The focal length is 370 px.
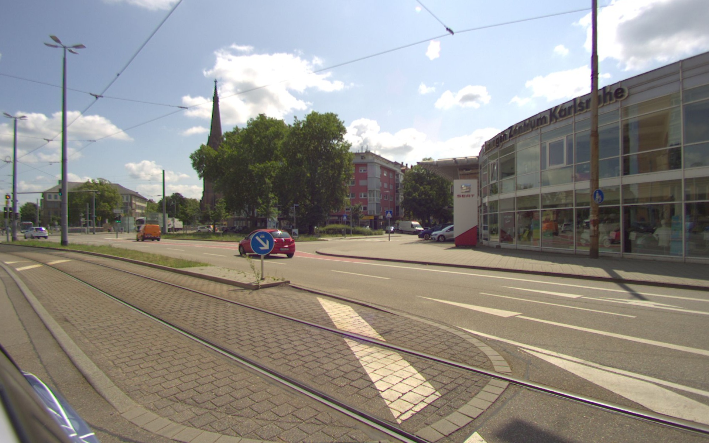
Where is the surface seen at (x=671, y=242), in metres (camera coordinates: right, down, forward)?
(12.49, 0.83, 14.25)

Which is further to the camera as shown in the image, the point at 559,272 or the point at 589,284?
the point at 559,272

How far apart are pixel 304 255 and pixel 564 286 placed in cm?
1390

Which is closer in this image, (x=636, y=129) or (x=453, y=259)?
(x=453, y=259)

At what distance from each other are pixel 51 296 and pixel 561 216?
3023 cm

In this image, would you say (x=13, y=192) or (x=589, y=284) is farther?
(x=13, y=192)

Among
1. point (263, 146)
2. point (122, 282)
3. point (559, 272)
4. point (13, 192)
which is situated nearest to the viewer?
point (122, 282)

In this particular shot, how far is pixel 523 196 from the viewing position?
22069mm

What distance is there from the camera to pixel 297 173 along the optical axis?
5133 centimetres

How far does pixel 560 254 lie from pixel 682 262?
4494 mm

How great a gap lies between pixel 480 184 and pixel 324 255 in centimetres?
1417

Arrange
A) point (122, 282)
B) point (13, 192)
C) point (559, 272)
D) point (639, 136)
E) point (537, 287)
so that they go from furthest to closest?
point (13, 192)
point (639, 136)
point (559, 272)
point (122, 282)
point (537, 287)

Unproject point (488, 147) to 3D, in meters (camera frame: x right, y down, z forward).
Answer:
(9.64, -4.86, 25.51)

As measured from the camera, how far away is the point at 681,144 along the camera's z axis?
43.2 ft

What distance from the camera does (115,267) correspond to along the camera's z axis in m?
13.3

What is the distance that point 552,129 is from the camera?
19.6 metres

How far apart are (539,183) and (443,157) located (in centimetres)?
1460

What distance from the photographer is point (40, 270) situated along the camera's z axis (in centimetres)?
1256

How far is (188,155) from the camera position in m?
67.3

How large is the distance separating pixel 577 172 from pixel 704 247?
17.4ft

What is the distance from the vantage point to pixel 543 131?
1992cm

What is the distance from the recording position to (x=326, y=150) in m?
56.1

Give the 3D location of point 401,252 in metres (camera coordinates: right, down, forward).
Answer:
(2.95, 1.73, 20.53)
